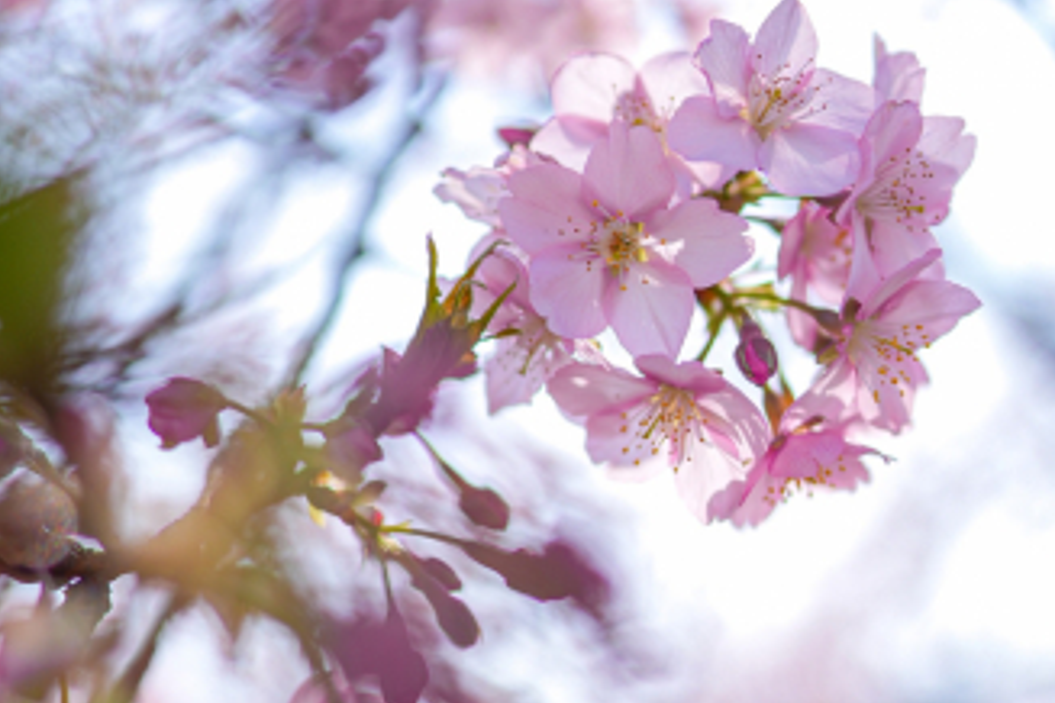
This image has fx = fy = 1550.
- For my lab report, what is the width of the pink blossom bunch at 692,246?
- I'd estimate 3.1 inches.
